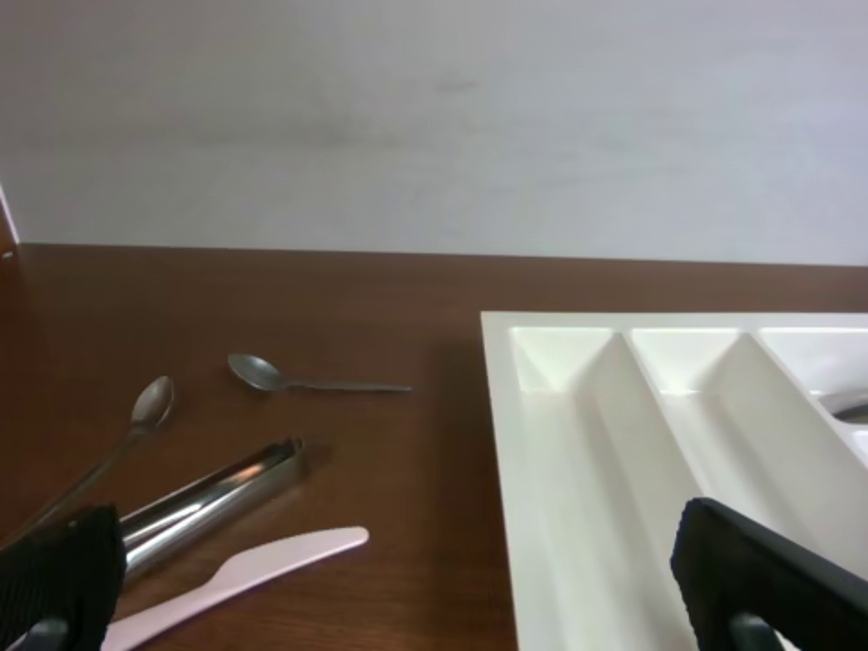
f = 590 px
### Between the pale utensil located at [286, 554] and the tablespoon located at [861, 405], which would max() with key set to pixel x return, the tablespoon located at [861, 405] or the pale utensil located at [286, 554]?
the tablespoon

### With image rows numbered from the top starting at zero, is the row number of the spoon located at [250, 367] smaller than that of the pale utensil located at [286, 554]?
yes

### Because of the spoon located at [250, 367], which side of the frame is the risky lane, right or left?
left

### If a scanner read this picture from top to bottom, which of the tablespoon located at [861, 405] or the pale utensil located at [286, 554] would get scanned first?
the tablespoon

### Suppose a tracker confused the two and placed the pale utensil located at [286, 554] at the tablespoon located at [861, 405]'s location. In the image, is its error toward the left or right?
right

